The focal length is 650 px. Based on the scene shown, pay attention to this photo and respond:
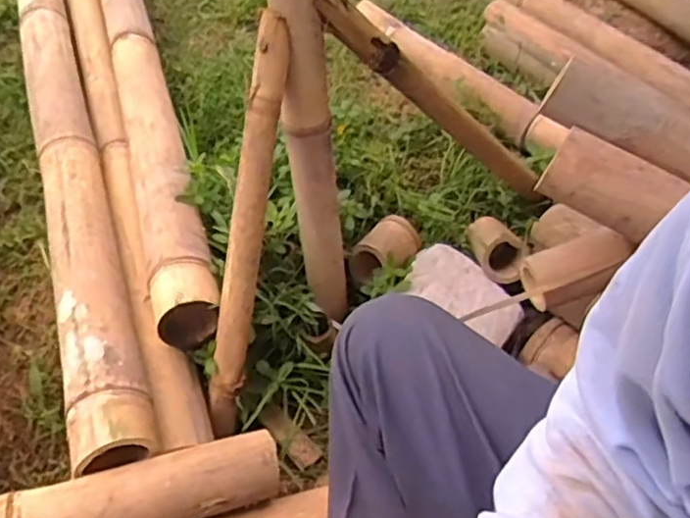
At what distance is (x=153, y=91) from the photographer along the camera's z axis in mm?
1090

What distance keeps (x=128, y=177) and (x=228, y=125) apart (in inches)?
10.42

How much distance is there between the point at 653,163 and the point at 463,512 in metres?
0.471

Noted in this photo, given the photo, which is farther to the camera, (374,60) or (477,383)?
(374,60)

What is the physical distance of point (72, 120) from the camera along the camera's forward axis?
1053mm

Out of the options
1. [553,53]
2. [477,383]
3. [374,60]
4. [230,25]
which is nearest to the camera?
[477,383]

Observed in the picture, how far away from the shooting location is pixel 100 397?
69.3 cm

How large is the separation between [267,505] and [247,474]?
53mm

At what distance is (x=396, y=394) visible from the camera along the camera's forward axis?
523 mm

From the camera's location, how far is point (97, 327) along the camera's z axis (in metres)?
0.760

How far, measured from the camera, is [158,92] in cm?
109.6

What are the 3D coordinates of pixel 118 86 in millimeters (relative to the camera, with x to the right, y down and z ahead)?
(-397, -301, 1154)

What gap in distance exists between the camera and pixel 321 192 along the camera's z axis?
0.837m

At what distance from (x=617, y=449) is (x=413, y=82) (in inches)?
20.32

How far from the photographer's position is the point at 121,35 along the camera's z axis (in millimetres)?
1228

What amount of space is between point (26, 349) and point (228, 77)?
0.656m

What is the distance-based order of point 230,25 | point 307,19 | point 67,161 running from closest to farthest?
point 307,19, point 67,161, point 230,25

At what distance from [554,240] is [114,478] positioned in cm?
69.4

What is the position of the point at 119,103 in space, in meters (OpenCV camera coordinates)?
(-0.385, -0.265, 1.124)

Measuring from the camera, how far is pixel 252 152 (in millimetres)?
712

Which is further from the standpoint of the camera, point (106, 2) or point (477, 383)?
point (106, 2)

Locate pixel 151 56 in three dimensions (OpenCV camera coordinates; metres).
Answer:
(-0.349, -0.366, 1.187)

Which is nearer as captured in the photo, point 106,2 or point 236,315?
point 236,315
